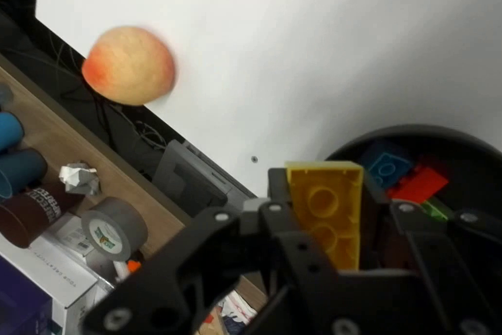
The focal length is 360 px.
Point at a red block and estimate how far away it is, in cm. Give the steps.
Position in the image: (419, 185)
Edges: (407, 175), (427, 199)
Apparent span = sqrt((427 - 407)^2 + (199 - 175)^2) = 31 px
Real span: about 2.4 cm
Distance = focal length * real span / apparent span = 360 * 2.4 / 31 = 27.9 cm
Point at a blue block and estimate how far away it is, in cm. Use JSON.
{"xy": [385, 160], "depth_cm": 28.1}
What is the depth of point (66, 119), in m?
0.677
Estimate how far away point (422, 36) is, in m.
0.264
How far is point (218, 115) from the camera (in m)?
0.377
